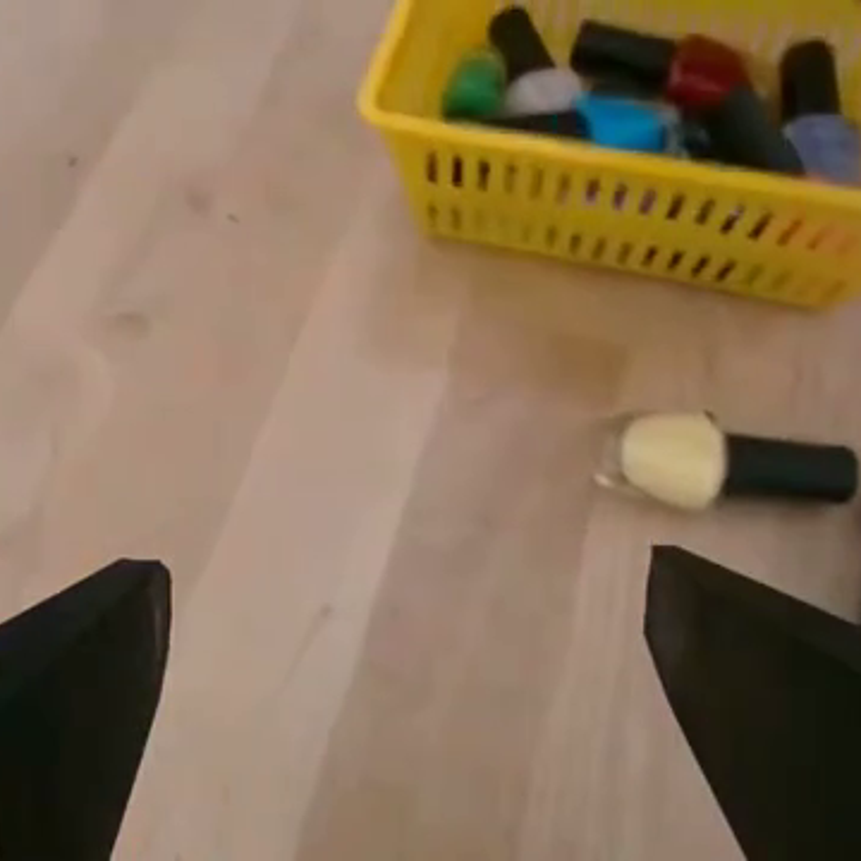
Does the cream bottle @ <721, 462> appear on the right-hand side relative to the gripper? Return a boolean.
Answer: true
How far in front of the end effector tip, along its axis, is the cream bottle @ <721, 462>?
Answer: 8.3 centimetres
